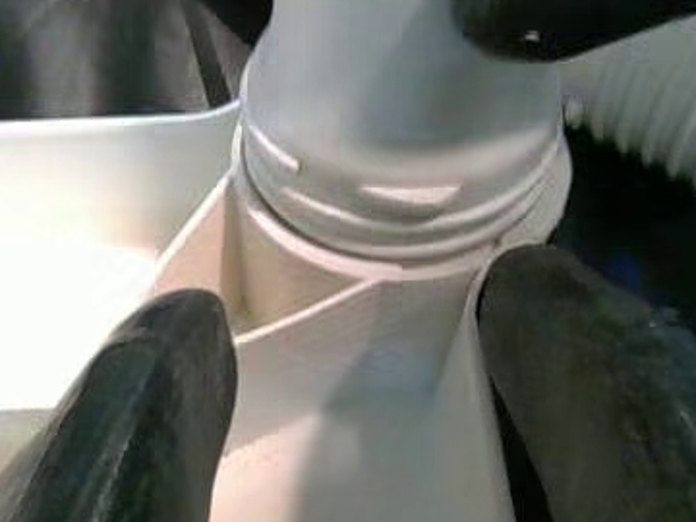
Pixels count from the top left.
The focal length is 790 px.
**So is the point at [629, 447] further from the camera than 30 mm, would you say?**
yep

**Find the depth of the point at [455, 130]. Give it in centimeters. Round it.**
roughly 11 cm

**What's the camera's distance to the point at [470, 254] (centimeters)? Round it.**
roughly 13 cm

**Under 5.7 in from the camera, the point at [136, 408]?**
yep

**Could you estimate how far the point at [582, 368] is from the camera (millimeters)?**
roughly 79 mm

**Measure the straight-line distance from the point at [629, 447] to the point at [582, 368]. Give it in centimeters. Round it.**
roughly 1 cm

